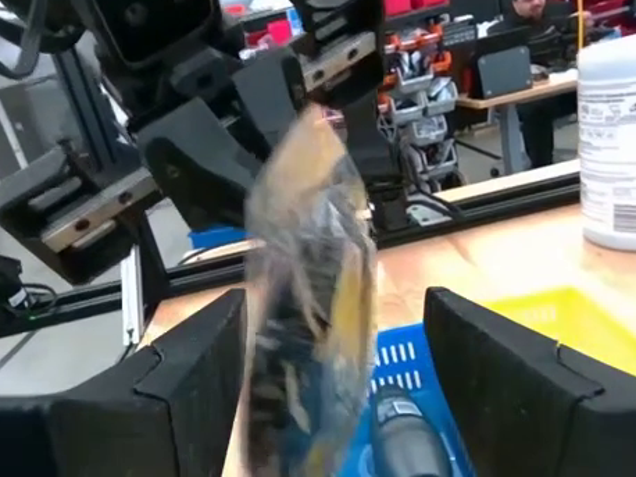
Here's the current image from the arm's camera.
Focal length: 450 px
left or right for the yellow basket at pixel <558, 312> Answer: Right.
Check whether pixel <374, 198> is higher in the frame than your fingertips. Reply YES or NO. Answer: YES.
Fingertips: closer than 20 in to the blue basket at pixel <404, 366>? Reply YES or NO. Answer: YES.
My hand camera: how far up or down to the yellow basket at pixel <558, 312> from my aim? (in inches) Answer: 5.1 in down.
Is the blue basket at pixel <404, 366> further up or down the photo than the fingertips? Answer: Down.
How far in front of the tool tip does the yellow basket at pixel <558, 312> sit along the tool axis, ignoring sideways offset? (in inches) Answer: 8.3 in.
